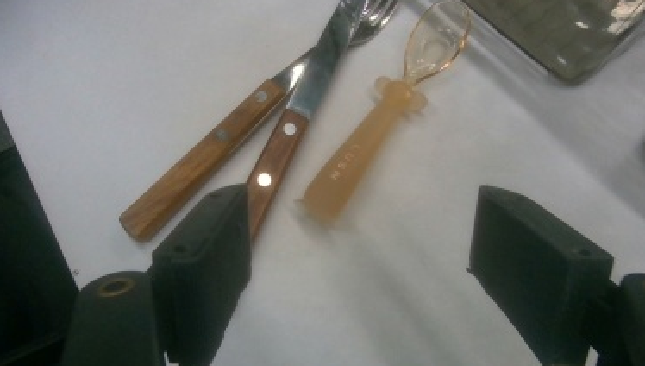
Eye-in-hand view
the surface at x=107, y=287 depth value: 2.6 in.
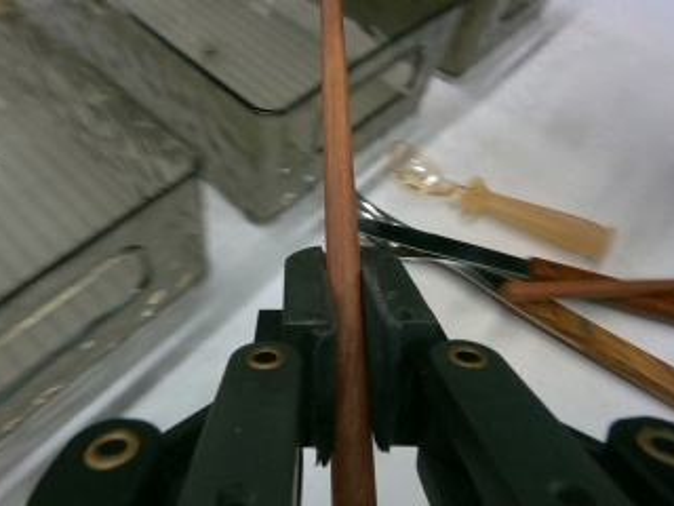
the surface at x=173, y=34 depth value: 12.2 in.
